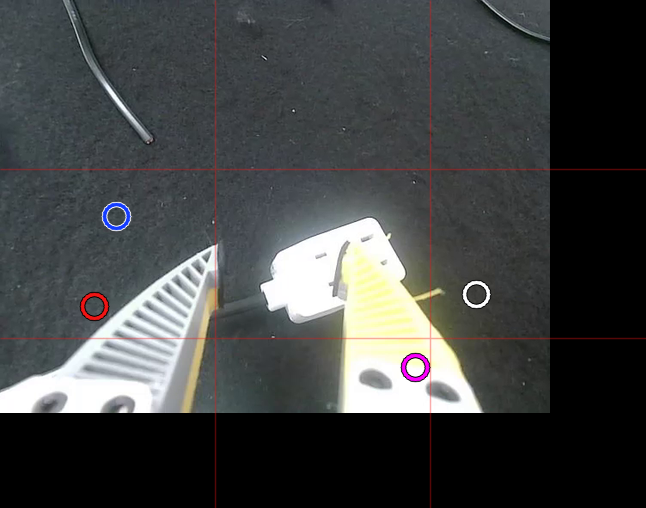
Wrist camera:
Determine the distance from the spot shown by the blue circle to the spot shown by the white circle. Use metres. 0.17
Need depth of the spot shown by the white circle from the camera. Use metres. 0.18
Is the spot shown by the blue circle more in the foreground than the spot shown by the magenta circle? Nope
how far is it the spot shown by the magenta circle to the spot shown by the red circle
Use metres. 0.13
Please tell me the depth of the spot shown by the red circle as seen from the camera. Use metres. 0.16
